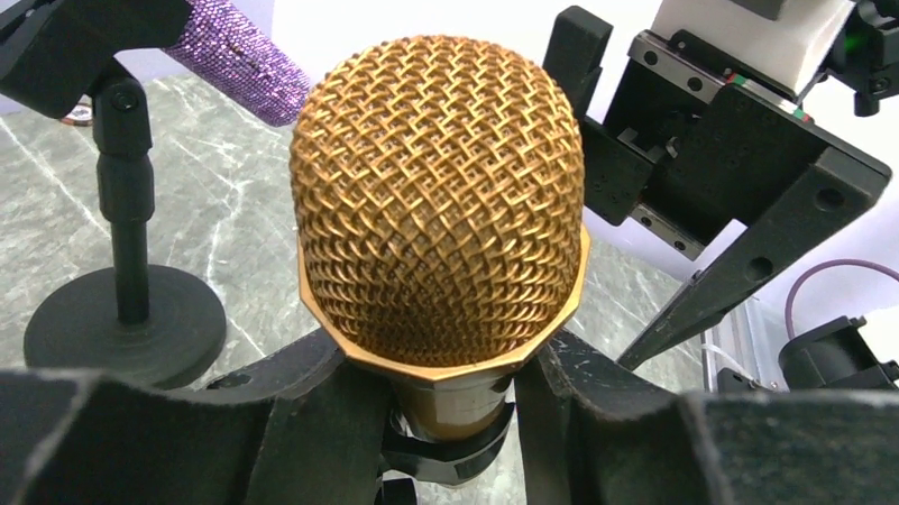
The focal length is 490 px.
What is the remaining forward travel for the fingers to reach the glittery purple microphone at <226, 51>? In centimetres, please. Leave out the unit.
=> 13.2
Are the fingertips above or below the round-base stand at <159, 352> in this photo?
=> Above
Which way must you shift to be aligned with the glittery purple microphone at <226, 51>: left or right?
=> left
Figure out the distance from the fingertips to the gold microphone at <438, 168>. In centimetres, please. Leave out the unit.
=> 8.6
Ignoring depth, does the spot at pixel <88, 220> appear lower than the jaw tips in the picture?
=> No
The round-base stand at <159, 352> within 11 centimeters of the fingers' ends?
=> No
